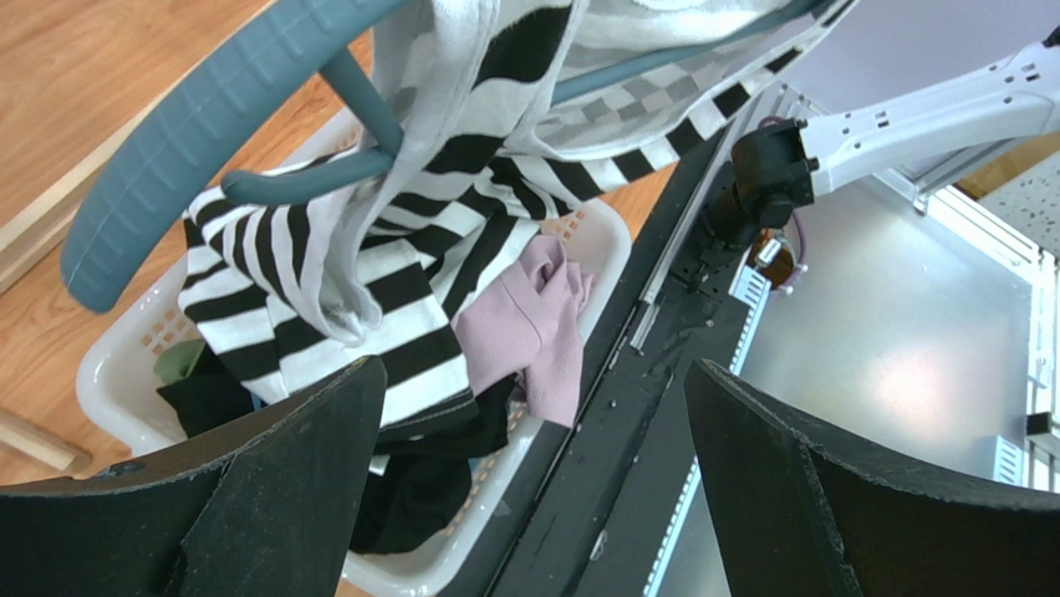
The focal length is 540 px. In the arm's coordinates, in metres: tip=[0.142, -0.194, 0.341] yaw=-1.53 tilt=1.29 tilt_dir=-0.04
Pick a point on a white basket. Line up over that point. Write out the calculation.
White basket: at (123, 404)
Spot straight below the gripper: (448, 459)
Offset right in the image ≈ -0.198 m
Offset up in the image ≈ 0.027 m
Image right, in the arm's axes = (cos(yaw), sin(yaw)) = (cos(-1.53), sin(-1.53)) = (0.041, -0.999)
Image up, in the arm's axes = (-sin(yaw), cos(yaw)) = (0.999, 0.041)
Move = offset right * image right + offset up * image up = -0.198 * (0.041, -0.999) + 0.027 * (0.999, 0.041) = (0.019, 0.199) m
Target = tip + move = (0.142, -0.194) + (0.019, 0.199) = (0.161, 0.005) m
Length of the move = sqrt(0.019^2 + 0.199^2) = 0.200 m
Lined up already (within 0.02 m)? 0.200 >= 0.02, so no
